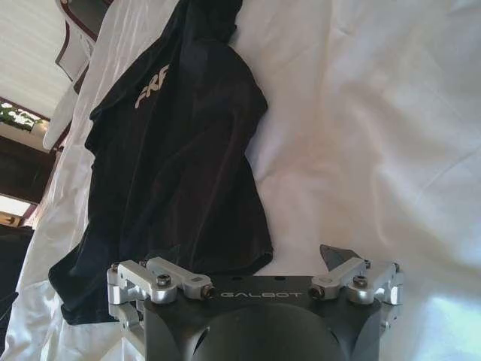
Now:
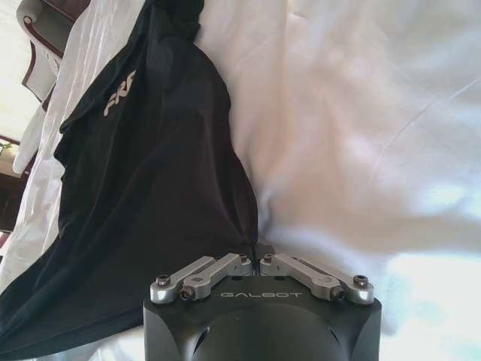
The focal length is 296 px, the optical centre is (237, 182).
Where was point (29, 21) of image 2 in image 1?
[66, 1]
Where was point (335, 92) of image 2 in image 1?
[377, 117]
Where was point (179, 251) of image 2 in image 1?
[203, 258]
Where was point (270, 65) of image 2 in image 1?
[308, 78]
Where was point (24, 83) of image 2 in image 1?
[57, 62]
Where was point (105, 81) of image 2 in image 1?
[138, 73]
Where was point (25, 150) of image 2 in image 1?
[54, 126]
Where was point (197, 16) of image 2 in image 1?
[234, 16]
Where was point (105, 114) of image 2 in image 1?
[136, 107]
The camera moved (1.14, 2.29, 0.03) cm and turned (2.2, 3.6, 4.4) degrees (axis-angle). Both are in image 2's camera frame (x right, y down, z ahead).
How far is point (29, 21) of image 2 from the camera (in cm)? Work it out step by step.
Same point in image 1: (66, 1)
Lens distortion: small
Without the rotation = (66, 1) rotated by (-2.2, -3.6, -4.4) degrees = (31, 24)
Parallax in y = 24 − 21 = 3 px, too small to triangulate
Depth by eye ≈ 241.5 cm
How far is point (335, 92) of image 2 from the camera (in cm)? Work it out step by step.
Same point in image 1: (377, 117)
Lens distortion: small
Without the rotation = (377, 117) rotated by (-2.2, -3.6, -4.4) degrees = (349, 121)
Parallax in y = 121 − 92 = 29 px
Pixels from centre = 121 − 182 = -61 px
Depth = (focal length × move down − pixels from centre × move ahead) ÷ parallax = (296 × 2.29 − (-61) × 0.03) ÷ 29 = (677.84 − (-1.83)) ÷ 29 = 679.67 ÷ 29 = 23.4 cm
